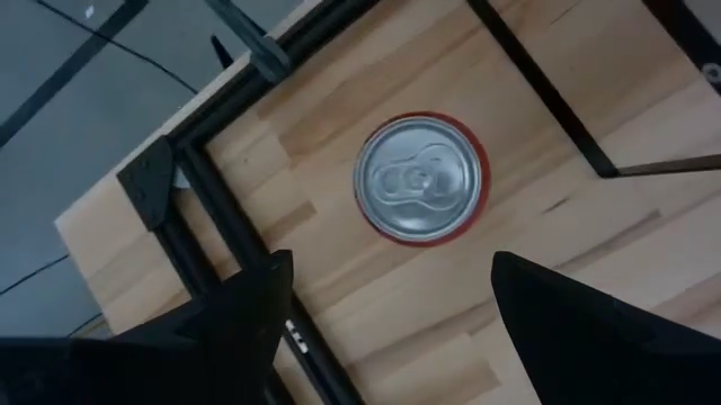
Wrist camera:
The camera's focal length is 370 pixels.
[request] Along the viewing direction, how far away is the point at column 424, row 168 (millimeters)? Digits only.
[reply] 155
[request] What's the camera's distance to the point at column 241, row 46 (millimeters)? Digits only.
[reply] 275
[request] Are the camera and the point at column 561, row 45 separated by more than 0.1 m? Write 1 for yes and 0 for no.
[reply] 1
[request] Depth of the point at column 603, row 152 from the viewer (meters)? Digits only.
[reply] 0.247
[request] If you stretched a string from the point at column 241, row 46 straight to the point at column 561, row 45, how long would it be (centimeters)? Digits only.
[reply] 23.1
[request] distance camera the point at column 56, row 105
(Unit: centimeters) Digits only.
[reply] 139.7
